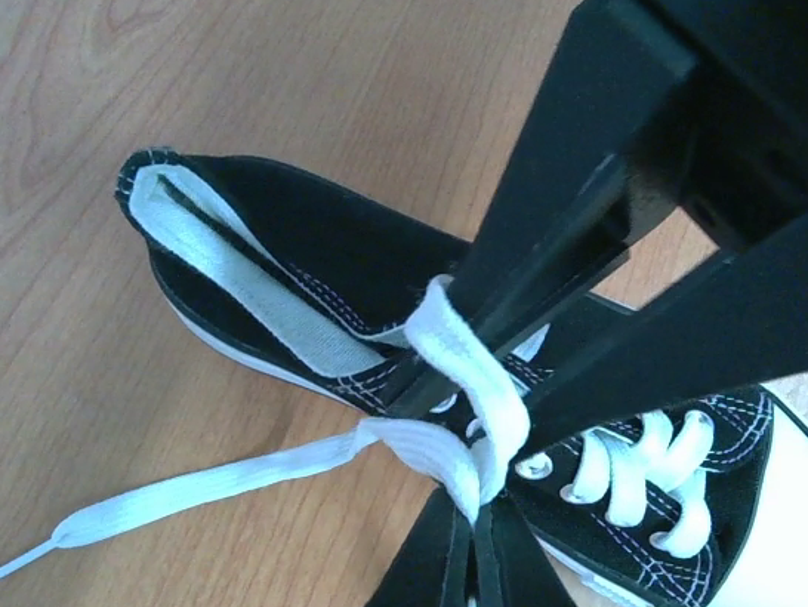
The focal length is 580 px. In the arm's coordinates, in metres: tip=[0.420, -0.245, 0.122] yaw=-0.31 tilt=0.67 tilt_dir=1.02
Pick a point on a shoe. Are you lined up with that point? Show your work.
Shoe: at (705, 512)
Where the gripper would land if lowered vertically: (472, 524)
Error right in the image ~ 0.076 m
Error up in the image ~ -0.007 m, after correcting for the viewing angle (in raw pixels, the point is above the landing spot)
Image right, in the arm's axes = (cos(yaw), sin(yaw)) = (cos(-0.31), sin(-0.31)) = (0.952, -0.305)
Image up, in the arm's axes = (-sin(yaw), cos(yaw)) = (0.305, 0.952)
Move = error right * image right + error up * image up = 0.076 * (0.952, -0.305) + (-0.007) * (0.305, 0.952) = (0.070, -0.030) m
New position = tip + move = (0.420, -0.245) + (0.070, -0.030) = (0.490, -0.275) m
Length of the move = sqrt(0.070**2 + (-0.030)**2) = 0.076 m
Lined up (within 0.02 m)? 0.076 >= 0.02, so no
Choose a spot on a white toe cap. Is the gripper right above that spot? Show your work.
White toe cap: at (804, 564)
Where the gripper would land if lowered vertically: (472, 524)
Error right in the image ~ 0.115 m
Error up in the image ~ -0.025 m
Image right, in the arm's axes = (cos(yaw), sin(yaw)) = (cos(-0.31), sin(-0.31)) = (0.952, -0.305)
Image up, in the arm's axes = (-sin(yaw), cos(yaw)) = (0.305, 0.952)
Move = error right * image right + error up * image up = 0.115 * (0.952, -0.305) + (-0.025) * (0.305, 0.952) = (0.102, -0.059) m
New position = tip + move = (0.420, -0.245) + (0.102, -0.059) = (0.522, -0.304) m
Length of the move = sqrt(0.102**2 + (-0.059)**2) = 0.118 m
Lined up (within 0.02 m)? 0.118 >= 0.02, so no
